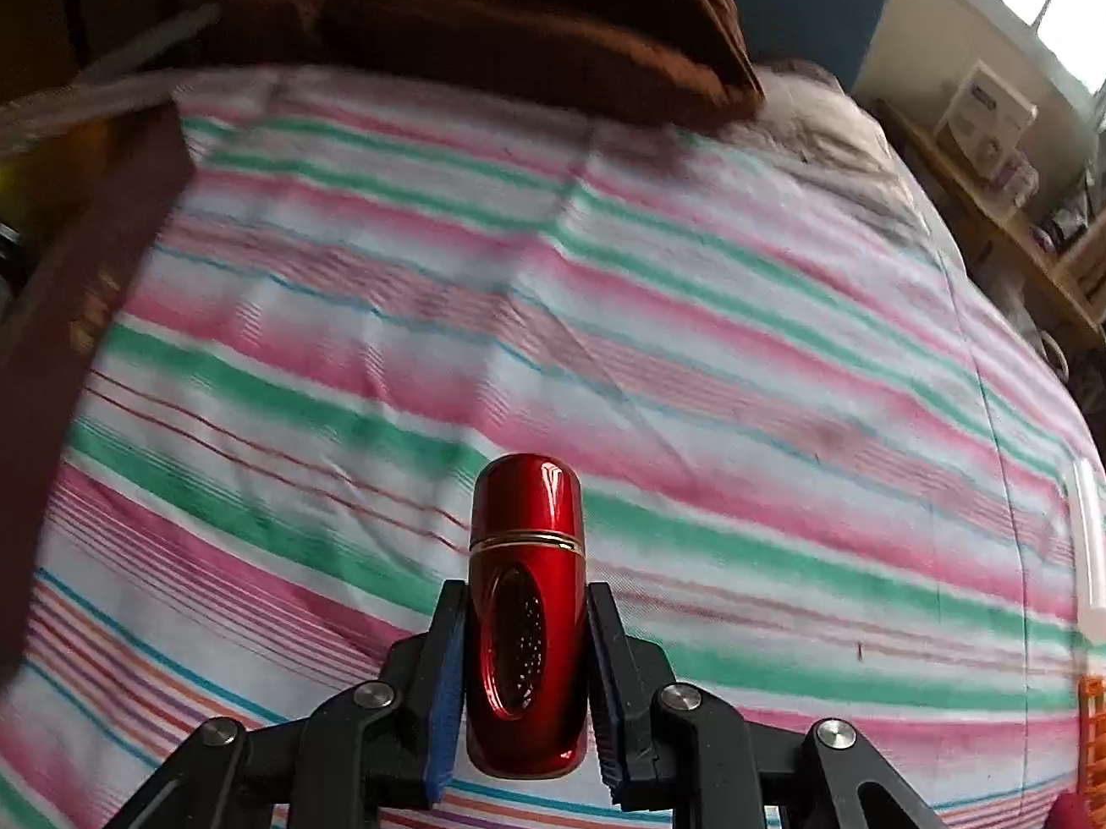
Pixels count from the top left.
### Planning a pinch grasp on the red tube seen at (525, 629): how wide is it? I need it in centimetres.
2.3 centimetres

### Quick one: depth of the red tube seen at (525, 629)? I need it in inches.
3.9 inches

